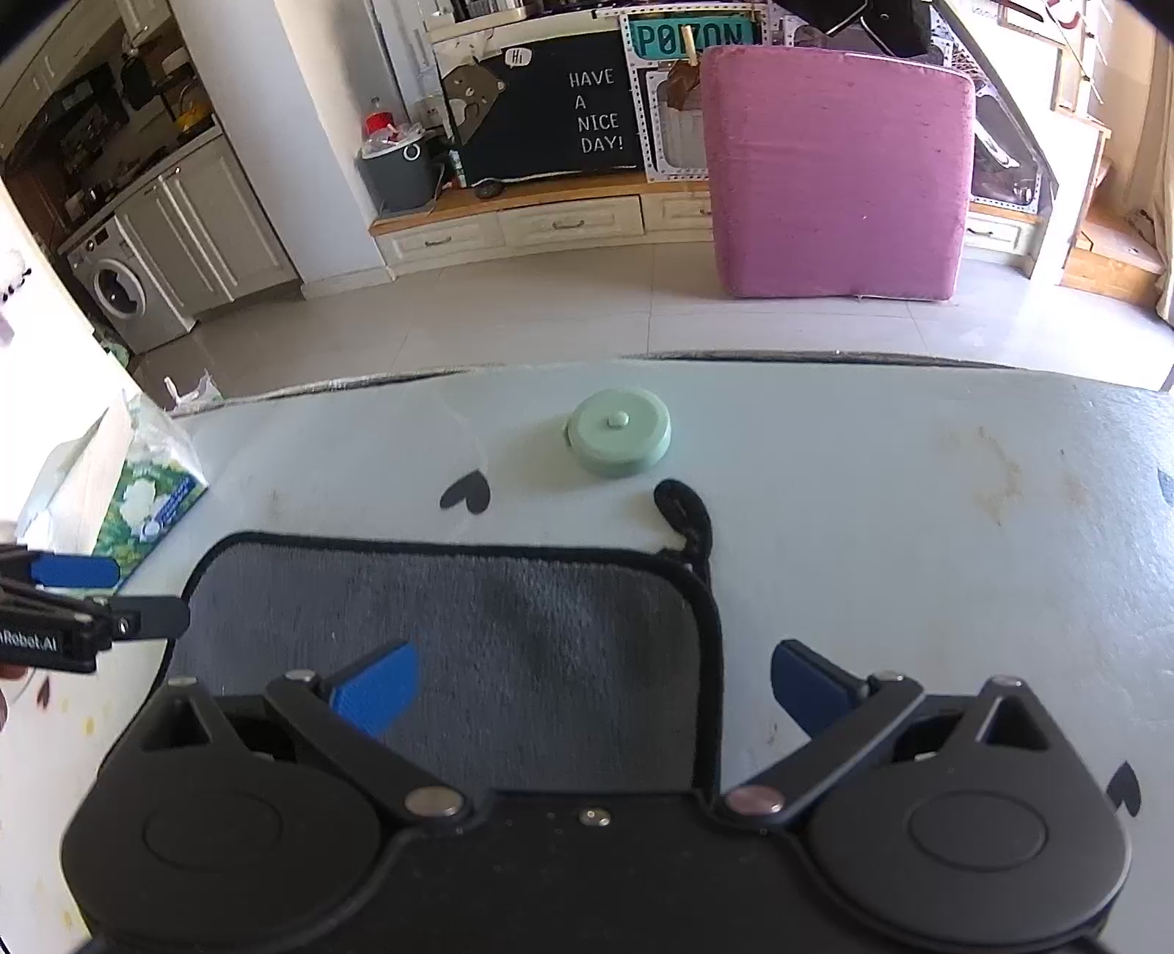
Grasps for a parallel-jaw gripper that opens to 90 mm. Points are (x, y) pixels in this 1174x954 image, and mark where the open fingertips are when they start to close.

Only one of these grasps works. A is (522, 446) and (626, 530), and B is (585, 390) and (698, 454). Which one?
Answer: B

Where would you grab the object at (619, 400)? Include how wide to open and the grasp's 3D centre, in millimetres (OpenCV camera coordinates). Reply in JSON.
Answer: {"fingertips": [[545, 451], [690, 421]], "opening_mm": 74, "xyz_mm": [10, -37, 269]}

